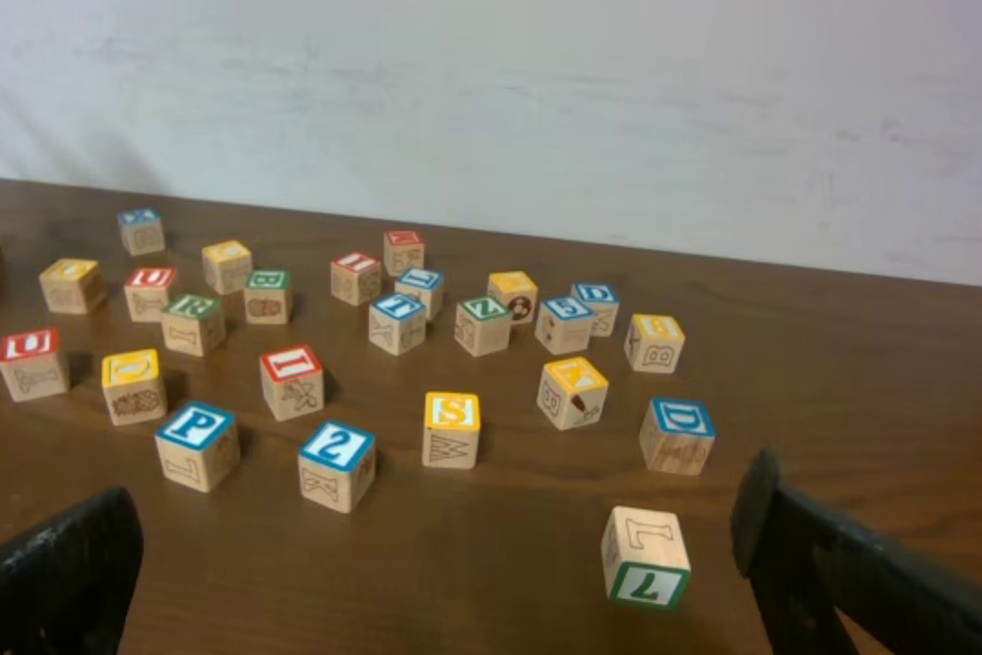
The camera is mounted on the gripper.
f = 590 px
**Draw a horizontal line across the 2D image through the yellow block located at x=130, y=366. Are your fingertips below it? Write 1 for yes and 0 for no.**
1

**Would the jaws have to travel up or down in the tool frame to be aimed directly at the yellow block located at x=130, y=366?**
down

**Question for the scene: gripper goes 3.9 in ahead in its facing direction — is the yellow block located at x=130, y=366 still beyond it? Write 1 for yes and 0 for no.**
1

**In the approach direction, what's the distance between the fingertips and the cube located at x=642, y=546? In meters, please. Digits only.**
0.12

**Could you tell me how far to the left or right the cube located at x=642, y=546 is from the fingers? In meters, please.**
right 0.09

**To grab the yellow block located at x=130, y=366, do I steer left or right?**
left

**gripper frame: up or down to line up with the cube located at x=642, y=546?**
down

